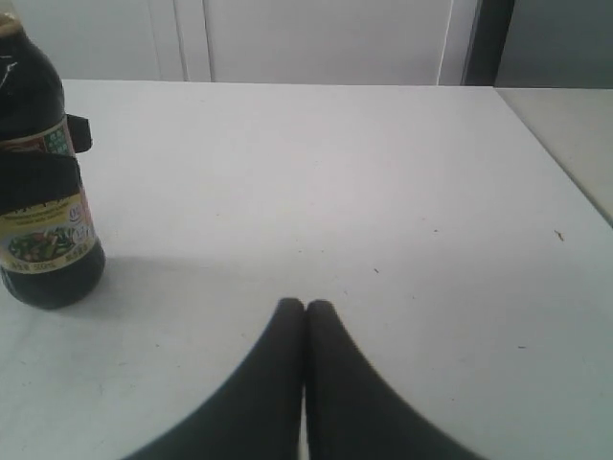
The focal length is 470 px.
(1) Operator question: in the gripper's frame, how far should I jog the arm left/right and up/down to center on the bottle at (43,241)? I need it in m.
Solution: Shift 0.164m to the left and 0.053m down.
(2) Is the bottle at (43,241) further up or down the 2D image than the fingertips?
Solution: In the 2D image, the bottle at (43,241) appears further up.
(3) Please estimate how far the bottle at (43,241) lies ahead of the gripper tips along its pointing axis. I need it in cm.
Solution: The bottle at (43,241) is 17.7cm ahead.
